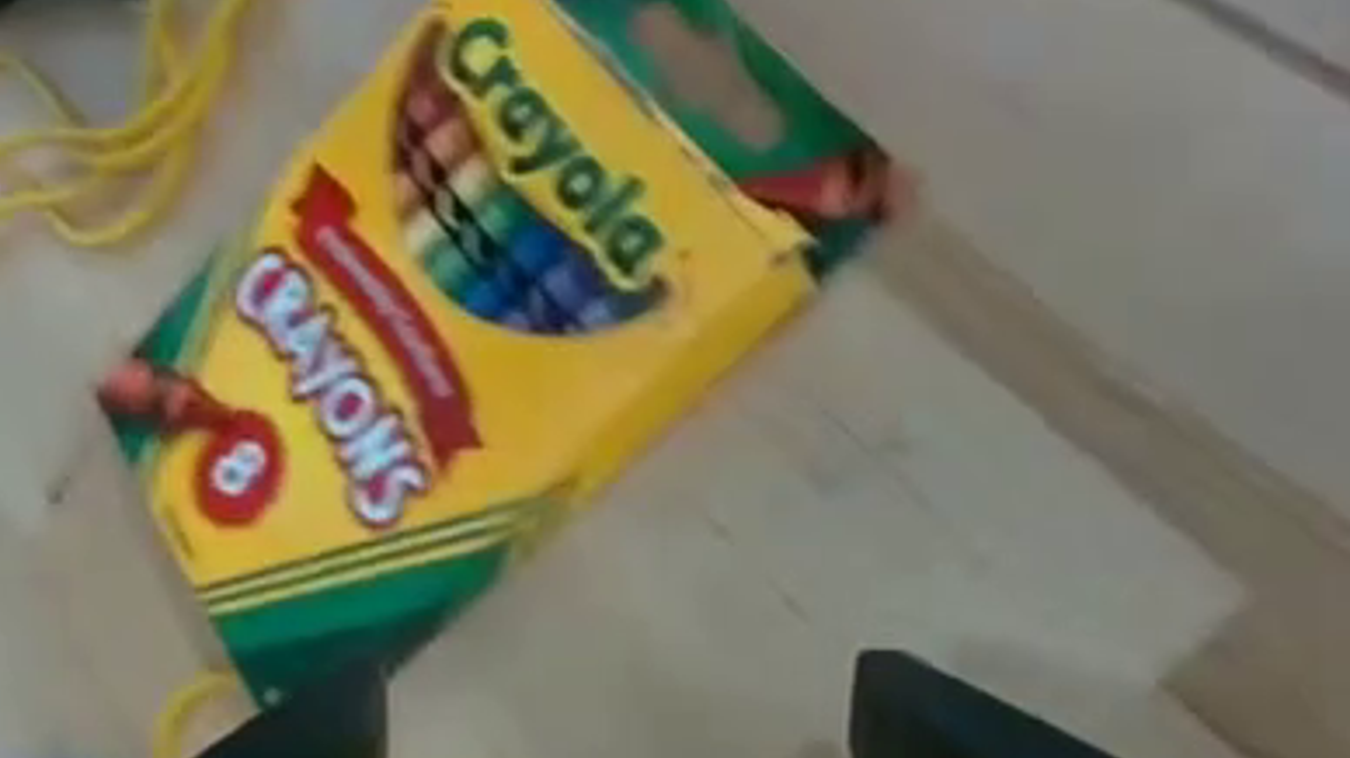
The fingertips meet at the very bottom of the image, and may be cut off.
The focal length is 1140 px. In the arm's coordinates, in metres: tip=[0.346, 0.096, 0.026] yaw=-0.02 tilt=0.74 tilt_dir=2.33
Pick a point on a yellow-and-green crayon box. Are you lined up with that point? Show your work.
Yellow-and-green crayon box: pixel (509, 269)
Going straight down, the gripper lands at: (813, 710)
Error right in the image: about -0.034 m
Error up in the image: about 0.061 m
Image right, in the arm's axes = (cos(yaw), sin(yaw)) = (cos(-0.02), sin(-0.02)) = (1.000, -0.020)
Image up, in the arm's axes = (-sin(yaw), cos(yaw)) = (0.020, 1.000)
Move = error right * image right + error up * image up = -0.034 * (1.000, -0.020) + 0.061 * (0.020, 1.000) = (-0.033, 0.062) m
Goal = tip + move = (0.346, 0.096) + (-0.033, 0.062) = (0.313, 0.158) m
Distance to move = sqrt((-0.033)^2 + 0.062^2) = 0.070 m
Lined up (within 0.02 m)? 0.070 >= 0.02, so no
